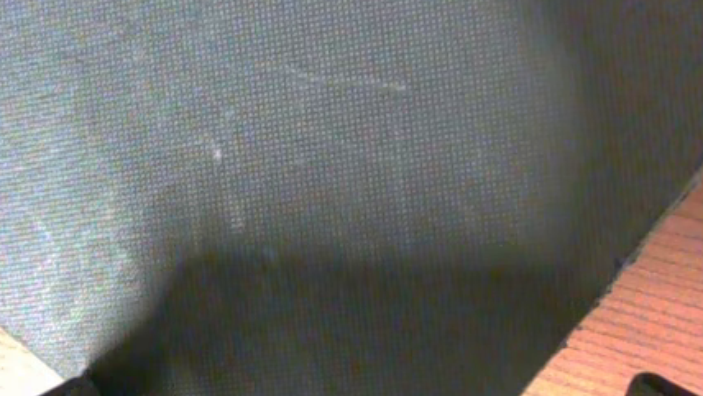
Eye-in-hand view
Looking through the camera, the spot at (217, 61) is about 9.0 cm away.
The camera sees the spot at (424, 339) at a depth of 8.7 cm.
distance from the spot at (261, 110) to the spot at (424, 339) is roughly 4.6 cm
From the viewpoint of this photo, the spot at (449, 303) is 8.7 cm away.
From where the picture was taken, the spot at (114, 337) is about 9.2 cm away.
